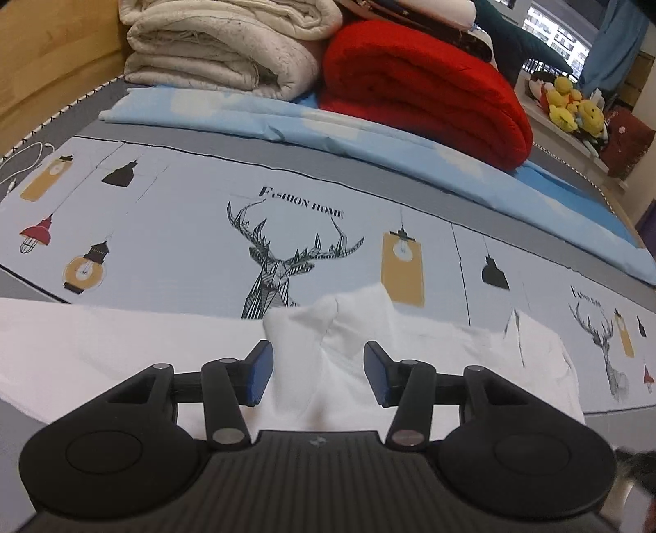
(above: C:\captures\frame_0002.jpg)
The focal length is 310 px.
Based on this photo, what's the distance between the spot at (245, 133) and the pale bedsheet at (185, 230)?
Best guess: 26.1 cm.
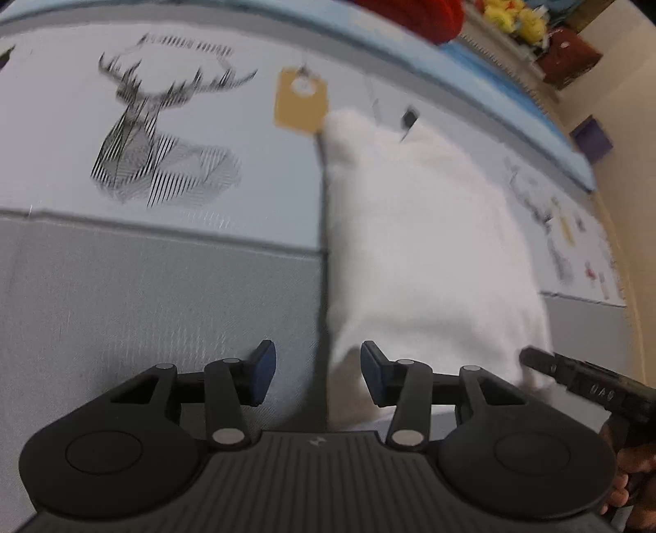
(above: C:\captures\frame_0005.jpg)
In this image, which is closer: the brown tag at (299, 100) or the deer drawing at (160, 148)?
The deer drawing is in front.
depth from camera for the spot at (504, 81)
Its depth is about 79.1 cm.
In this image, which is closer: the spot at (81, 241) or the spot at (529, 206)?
Looks like the spot at (81, 241).
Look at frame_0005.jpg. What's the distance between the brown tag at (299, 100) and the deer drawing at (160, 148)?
My estimate is 15.9 cm.
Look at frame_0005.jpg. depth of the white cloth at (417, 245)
20.7 cm, roughly.
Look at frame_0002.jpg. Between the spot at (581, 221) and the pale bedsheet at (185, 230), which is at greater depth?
The spot at (581, 221) is more distant.
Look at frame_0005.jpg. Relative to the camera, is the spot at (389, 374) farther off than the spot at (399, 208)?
No
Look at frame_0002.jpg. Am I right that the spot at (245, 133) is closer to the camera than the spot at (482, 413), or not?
No
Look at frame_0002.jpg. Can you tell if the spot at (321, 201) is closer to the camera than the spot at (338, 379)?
No
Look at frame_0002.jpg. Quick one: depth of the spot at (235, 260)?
That's 34.6 cm.
